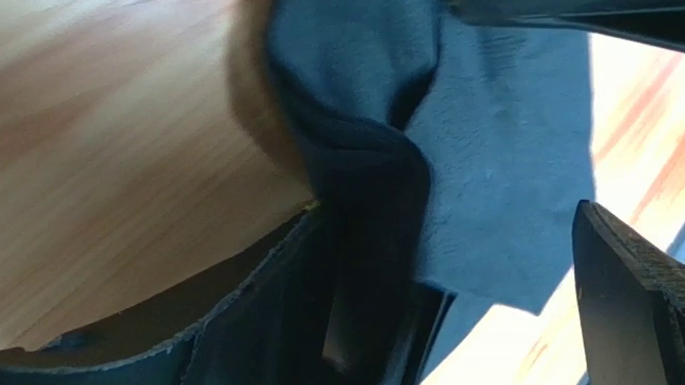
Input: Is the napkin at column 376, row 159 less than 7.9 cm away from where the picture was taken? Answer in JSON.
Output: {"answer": false}
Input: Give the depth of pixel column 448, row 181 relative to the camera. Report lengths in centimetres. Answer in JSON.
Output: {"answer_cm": 17.0}
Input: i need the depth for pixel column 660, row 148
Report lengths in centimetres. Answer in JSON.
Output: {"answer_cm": 29.1}
